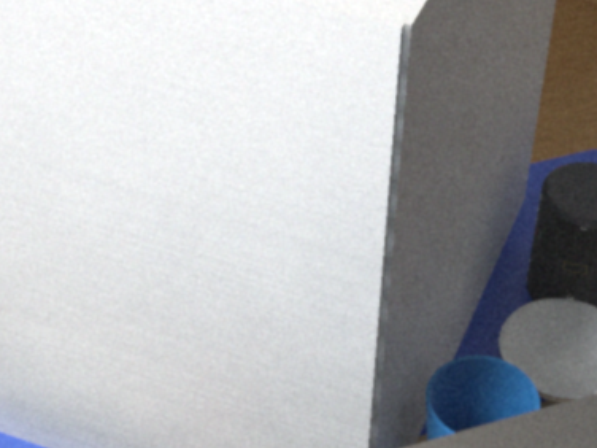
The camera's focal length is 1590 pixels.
<question>Range to the bowl at pixel 566,348? Give it in cm.</question>
<answer>In this image, the depth of the bowl at pixel 566,348 is roughly 122.9cm.</answer>
<question>How far does the camera sit from the spot at pixel 566,361? Give it in cm.</question>
<answer>The camera's distance to the spot at pixel 566,361 comes out to 121.9cm.</answer>
<question>I'd like the distance from the camera to the spot at pixel 46,10. Give it in cm.</question>
<answer>The spot at pixel 46,10 appears at a camera distance of 86.8cm.</answer>
<question>Distance between the spot at pixel 499,215 and the bowl at pixel 566,348 please
Give it in cm.</question>
<answer>Taking depth into account, the spot at pixel 499,215 and the bowl at pixel 566,348 are 11.6cm apart.</answer>
<question>Work out how far the spot at pixel 499,215 is from the camera's viewpoint. Give it in cm.</question>
<answer>From the viewpoint of this photo, the spot at pixel 499,215 is 124.4cm away.</answer>
<question>For this image, determine the depth of the spot at pixel 192,388. Give it in cm.</question>
<answer>The distance from the camera to the spot at pixel 192,388 is 104.2cm.</answer>
<question>what is distance of the spot at pixel 138,350 to the camera
Give it in cm.</question>
<answer>The z-distance from the camera to the spot at pixel 138,350 is 103.7cm.</answer>
